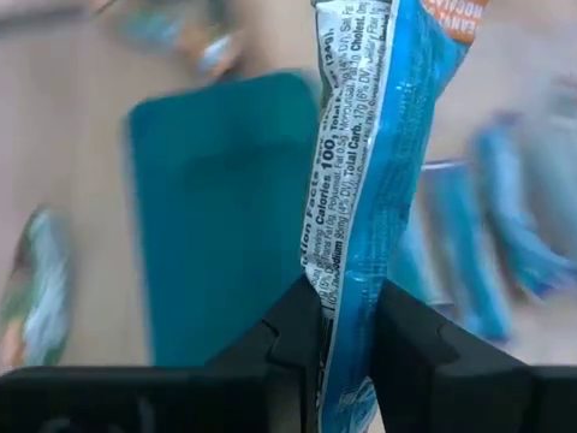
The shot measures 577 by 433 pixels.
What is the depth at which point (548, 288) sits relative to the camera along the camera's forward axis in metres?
0.250

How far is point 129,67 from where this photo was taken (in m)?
0.359

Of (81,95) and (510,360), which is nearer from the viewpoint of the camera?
(510,360)

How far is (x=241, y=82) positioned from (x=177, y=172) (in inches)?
3.71

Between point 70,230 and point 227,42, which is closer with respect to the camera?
point 70,230

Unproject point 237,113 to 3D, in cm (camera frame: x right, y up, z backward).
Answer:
(-3.7, 7.4, -28.4)

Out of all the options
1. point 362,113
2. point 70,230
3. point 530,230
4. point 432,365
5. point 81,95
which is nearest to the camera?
point 432,365

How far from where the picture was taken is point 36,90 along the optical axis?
0.356m

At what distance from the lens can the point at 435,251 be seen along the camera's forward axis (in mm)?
269

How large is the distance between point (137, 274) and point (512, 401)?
0.286 metres

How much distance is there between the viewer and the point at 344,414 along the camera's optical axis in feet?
0.301

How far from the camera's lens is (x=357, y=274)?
0.275 ft

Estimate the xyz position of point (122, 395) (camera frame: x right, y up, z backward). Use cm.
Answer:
(-1.5, -1.6, -3.6)

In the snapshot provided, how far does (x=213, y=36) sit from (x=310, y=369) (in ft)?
1.175

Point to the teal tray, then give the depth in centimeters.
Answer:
(222,217), 30.3 centimeters

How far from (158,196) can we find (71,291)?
0.321 feet

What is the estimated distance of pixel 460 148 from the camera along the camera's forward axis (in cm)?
31.3

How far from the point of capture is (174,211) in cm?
30.2
